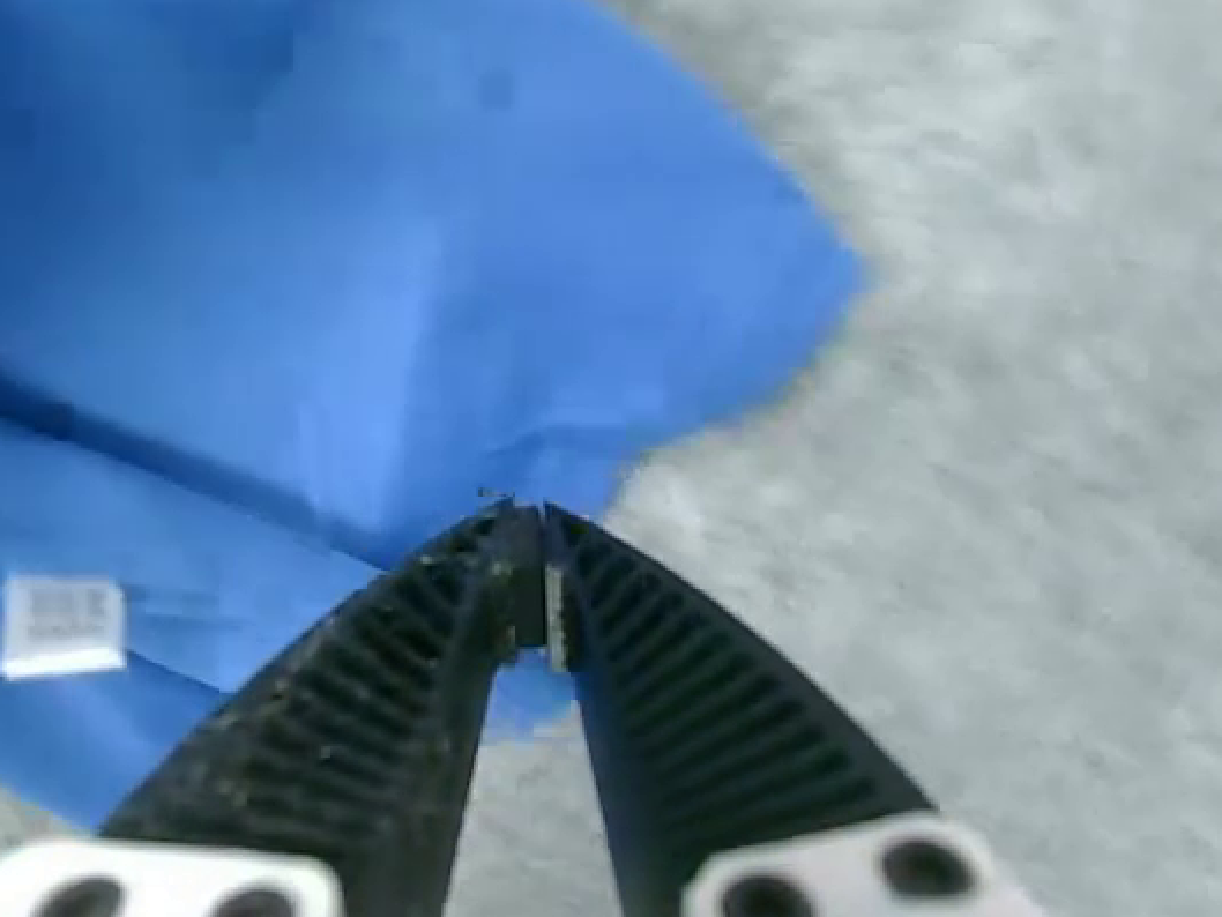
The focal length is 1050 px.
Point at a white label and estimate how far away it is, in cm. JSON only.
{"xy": [58, 622], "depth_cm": 18.8}
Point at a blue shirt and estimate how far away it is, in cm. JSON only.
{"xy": [278, 241], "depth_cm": 17.6}
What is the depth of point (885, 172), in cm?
18.9
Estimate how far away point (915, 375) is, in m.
0.201
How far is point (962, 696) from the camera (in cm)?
22.2
